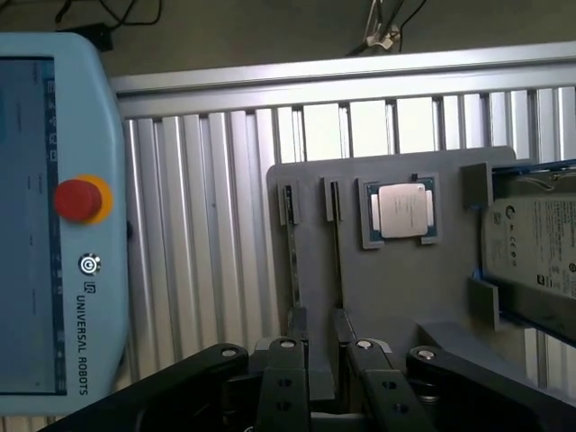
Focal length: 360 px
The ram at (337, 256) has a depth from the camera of 29.0 centimeters.
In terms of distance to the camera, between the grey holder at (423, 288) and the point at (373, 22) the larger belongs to the point at (373, 22).
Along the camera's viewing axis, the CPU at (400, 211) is 28.2 centimeters out.
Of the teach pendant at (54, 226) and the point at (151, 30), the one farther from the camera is the point at (151, 30).
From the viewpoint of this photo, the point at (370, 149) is 30.3 centimeters away.
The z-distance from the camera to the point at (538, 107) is 30.0 centimeters.
